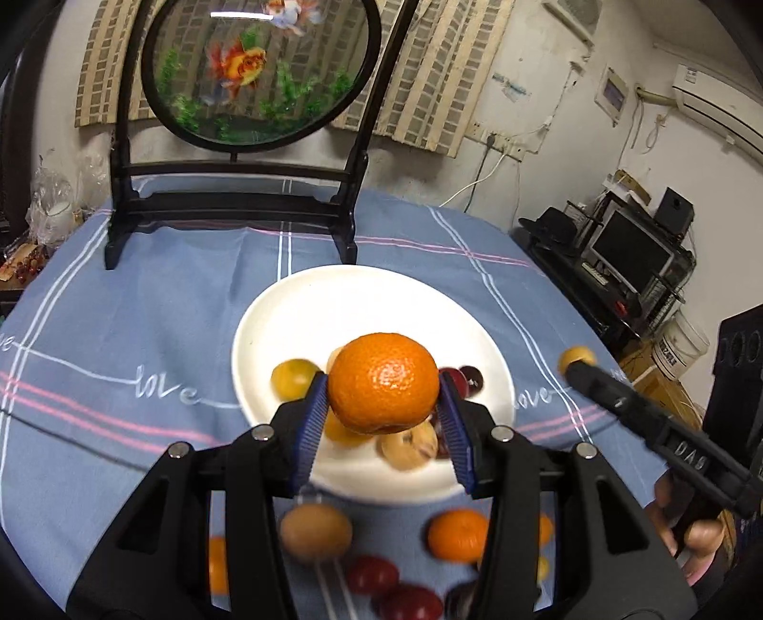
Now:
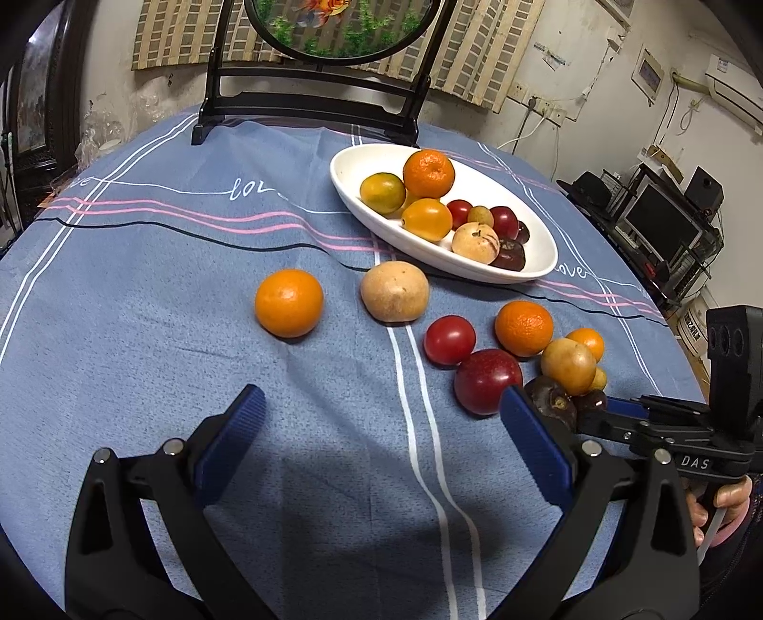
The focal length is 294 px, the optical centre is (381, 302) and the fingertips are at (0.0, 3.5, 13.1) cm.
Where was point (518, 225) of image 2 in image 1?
[469, 379]
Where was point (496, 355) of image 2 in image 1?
[419, 596]
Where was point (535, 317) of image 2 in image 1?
[469, 539]
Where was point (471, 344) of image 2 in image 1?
[395, 581]
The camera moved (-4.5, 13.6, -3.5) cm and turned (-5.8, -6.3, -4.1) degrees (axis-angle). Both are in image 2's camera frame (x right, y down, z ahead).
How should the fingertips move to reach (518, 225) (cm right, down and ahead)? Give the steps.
Match in image 1: (469, 379)
Lens distortion: too large to triangulate
Depth by eye ≈ 27.0 cm
Right of the camera ≈ 14.1 cm
Down from the camera ≈ -7.8 cm
Offset = (right, down, depth) - fingertips = (14.1, -7.8, 27.0) - (0.0, 3.5, 13.1) = (14.1, -11.3, 13.9) cm
If I closed now, would that point be between the fingertips? no
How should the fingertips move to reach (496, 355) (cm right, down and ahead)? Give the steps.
Match in image 1: (419, 596)
Lens distortion: too large to triangulate
Depth by eye ≈ 14.9 cm
Right of the camera ≈ 6.3 cm
Down from the camera ≈ 2.9 cm
Offset = (right, down, depth) - fingertips = (6.3, 2.9, 14.9) - (0.0, 3.5, 13.1) = (6.3, -0.6, 1.8) cm
If I closed now, would that point be between the fingertips? no
